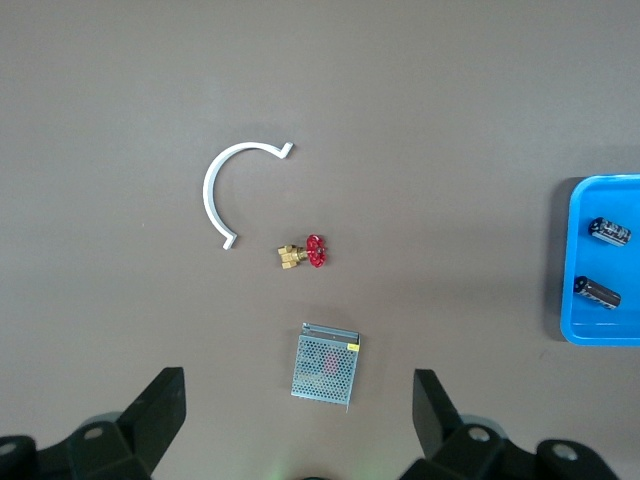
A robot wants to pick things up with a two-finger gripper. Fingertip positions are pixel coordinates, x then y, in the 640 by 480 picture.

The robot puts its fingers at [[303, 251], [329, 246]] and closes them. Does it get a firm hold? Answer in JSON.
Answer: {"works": true}

